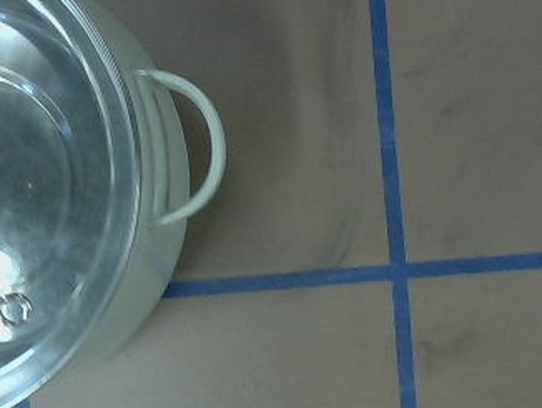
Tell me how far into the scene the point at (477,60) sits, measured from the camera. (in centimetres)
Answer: Roughly 46.9 centimetres.
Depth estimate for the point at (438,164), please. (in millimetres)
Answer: Roughly 470 millimetres.
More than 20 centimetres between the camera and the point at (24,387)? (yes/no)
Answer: Yes.
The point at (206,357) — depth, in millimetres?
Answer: Roughly 477 millimetres.
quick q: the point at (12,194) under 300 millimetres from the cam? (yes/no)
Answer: No.
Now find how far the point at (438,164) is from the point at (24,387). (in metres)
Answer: Roughly 0.268 metres.
